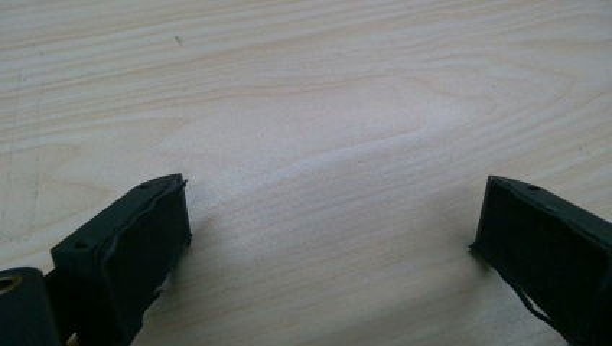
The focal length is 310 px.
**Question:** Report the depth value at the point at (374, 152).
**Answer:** Close to 113 mm.

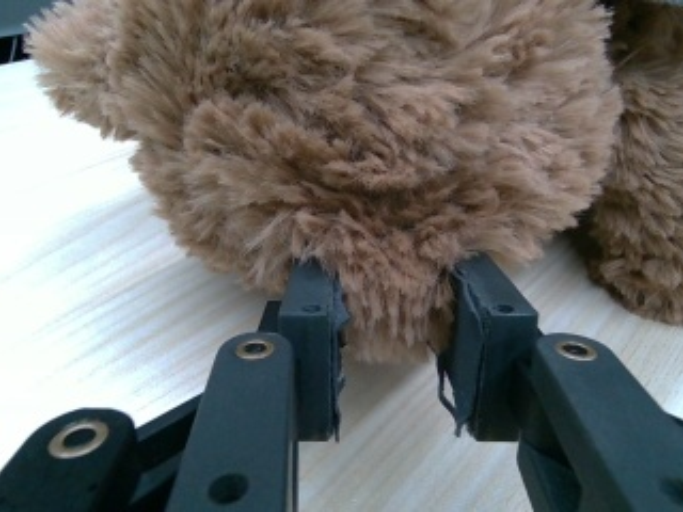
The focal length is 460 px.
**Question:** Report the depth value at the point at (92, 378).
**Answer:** Close to 143 mm.

